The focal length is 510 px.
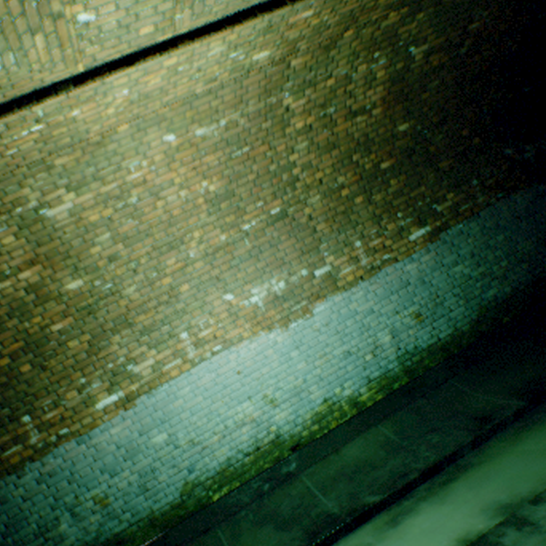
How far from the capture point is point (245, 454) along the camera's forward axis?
6476mm

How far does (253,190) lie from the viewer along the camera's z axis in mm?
6858

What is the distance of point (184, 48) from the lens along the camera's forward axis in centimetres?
465

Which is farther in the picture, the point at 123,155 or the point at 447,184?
the point at 447,184

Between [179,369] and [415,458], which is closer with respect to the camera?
[415,458]

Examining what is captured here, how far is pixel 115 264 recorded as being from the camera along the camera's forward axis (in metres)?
6.27

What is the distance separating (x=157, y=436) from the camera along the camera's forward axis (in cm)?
628

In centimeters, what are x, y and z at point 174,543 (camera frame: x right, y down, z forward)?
(-123, 338, 591)

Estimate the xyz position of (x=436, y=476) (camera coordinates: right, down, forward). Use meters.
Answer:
(1.80, 2.26, 5.44)

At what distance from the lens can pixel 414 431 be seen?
6446 mm

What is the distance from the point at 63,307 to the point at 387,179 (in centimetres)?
481

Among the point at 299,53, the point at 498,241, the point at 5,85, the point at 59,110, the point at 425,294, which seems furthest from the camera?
the point at 498,241

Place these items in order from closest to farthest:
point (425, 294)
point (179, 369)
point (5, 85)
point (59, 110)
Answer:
point (5, 85) < point (59, 110) < point (179, 369) < point (425, 294)

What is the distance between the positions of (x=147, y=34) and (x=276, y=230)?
3217mm

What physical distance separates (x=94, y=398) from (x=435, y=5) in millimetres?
6357

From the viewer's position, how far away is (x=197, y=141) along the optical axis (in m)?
6.11

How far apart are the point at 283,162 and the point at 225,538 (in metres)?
4.80

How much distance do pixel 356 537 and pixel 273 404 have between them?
2.17 metres

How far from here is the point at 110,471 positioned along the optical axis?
6.04m

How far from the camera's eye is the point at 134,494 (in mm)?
6045

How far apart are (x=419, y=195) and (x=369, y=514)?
185 inches

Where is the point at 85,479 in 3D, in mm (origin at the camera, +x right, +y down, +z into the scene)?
(-2336, 2580, 5954)

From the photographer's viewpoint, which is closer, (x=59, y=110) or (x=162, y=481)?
(x=59, y=110)
